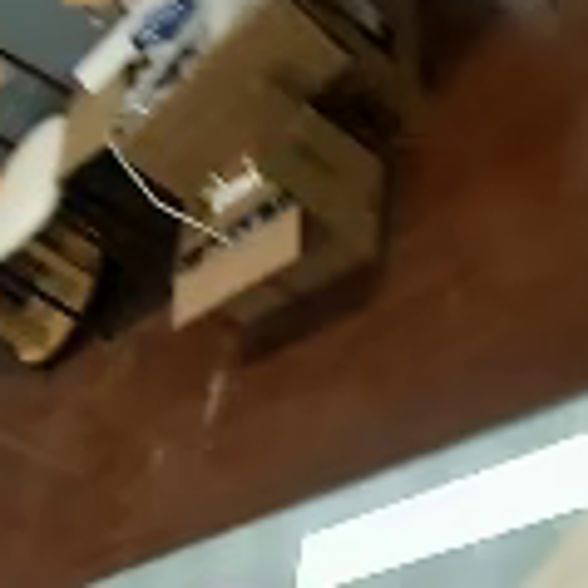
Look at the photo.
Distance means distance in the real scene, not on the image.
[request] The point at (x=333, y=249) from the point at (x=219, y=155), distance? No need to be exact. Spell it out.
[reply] Thirty-three centimetres.
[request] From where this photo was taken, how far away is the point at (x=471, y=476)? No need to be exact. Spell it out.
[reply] Sixty-seven centimetres.
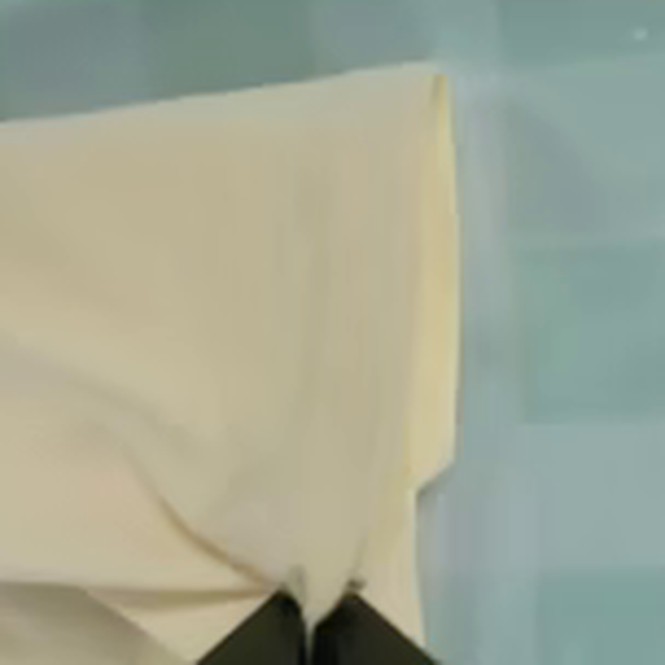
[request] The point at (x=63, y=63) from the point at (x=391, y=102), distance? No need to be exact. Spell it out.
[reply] Eight centimetres.
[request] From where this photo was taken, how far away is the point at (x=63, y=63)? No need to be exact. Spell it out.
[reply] Twenty-five centimetres.
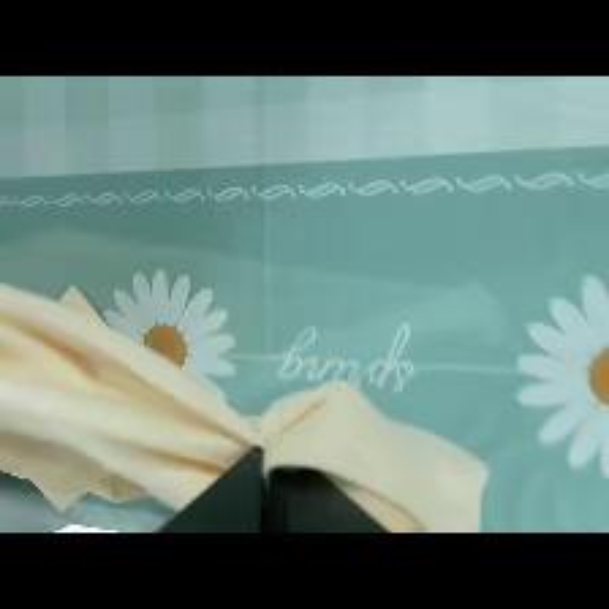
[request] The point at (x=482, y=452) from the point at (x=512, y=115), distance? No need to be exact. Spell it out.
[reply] Twenty-two centimetres.
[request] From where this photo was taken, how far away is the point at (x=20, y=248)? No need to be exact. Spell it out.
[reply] Fifty-three centimetres.
